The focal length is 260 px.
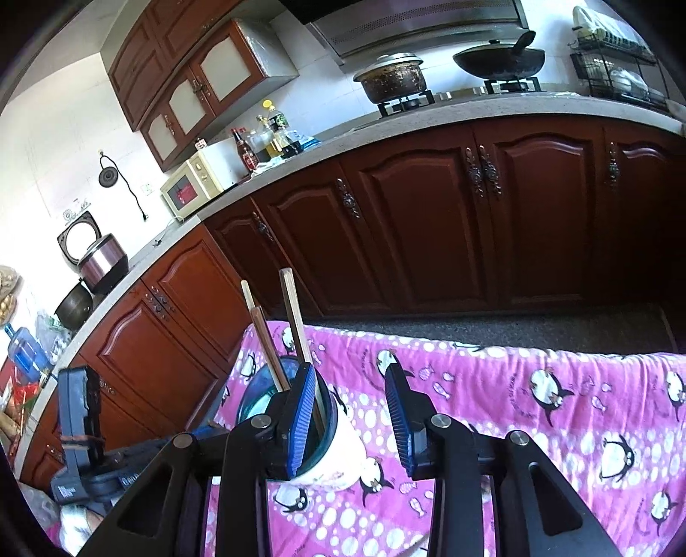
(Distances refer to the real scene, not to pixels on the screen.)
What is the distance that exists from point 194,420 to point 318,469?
1183 mm

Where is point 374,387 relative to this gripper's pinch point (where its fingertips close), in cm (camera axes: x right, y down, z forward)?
(3.6, 7.1, 20.2)

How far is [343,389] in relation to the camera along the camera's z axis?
0.35 m

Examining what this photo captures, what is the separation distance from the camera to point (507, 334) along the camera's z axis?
0.87 m

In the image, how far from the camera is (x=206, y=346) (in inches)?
45.07

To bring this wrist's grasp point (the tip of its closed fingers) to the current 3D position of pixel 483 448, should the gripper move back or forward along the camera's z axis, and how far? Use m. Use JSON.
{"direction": "back", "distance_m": 0.065}

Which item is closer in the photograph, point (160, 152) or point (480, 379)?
point (480, 379)

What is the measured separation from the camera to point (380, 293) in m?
1.05

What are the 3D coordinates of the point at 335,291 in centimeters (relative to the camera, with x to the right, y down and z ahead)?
(-4.2, -5.4, 114.1)

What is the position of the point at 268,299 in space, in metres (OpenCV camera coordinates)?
(-0.417, -0.026, 1.384)

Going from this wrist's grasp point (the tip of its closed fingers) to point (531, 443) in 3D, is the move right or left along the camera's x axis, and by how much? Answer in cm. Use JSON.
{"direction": "right", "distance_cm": 5.7}

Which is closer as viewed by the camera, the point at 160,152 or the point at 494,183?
the point at 494,183

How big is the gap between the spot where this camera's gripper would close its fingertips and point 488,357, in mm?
203

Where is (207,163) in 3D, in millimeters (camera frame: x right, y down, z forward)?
(-718, -737, 1098)

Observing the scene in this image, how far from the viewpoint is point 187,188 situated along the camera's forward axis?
1.21 metres

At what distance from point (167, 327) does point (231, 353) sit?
1.278 feet

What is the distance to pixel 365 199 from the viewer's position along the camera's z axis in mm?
780

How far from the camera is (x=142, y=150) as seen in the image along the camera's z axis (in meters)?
1.14

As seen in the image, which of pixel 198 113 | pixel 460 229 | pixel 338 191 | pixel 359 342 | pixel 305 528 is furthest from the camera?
pixel 198 113

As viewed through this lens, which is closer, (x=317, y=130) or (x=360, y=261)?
(x=360, y=261)

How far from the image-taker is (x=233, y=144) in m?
1.23

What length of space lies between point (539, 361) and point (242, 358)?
1.663ft

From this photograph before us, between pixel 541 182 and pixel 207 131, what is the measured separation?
1.58m

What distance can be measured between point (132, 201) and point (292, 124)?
42.71 inches

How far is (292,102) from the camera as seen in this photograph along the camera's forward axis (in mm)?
1065

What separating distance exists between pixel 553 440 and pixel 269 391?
322mm

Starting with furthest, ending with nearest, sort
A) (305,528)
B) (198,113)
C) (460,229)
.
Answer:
(198,113)
(460,229)
(305,528)
